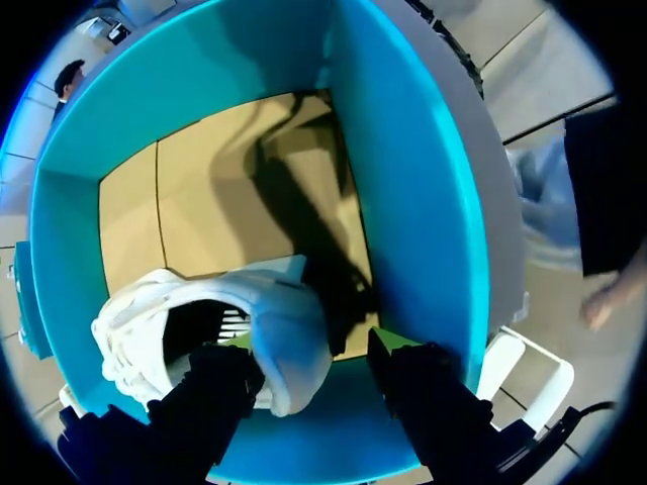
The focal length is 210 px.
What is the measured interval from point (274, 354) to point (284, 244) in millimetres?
125

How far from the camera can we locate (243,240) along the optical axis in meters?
0.189

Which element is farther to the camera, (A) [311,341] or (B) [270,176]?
(B) [270,176]

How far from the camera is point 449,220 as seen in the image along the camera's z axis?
0.213 ft

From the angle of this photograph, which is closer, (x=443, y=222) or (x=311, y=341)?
(x=443, y=222)

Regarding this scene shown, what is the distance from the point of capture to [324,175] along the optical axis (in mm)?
188

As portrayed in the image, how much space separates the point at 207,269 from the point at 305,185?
0.125 metres

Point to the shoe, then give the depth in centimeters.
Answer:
(284, 323), 9.1 centimeters

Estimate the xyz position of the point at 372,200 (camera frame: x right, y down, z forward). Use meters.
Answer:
(0.037, -0.034, 0.149)

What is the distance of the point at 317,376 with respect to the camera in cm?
8.6

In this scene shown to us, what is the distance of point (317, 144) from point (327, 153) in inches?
0.48

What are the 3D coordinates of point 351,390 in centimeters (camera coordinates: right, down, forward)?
(2.4, 11.3, 14.1)

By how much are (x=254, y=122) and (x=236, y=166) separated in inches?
2.00

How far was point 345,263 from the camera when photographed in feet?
0.626

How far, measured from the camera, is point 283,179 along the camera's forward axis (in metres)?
0.188

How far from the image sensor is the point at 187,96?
0.138m

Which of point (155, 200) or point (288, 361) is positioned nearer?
point (288, 361)

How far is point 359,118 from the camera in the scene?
0.127 m
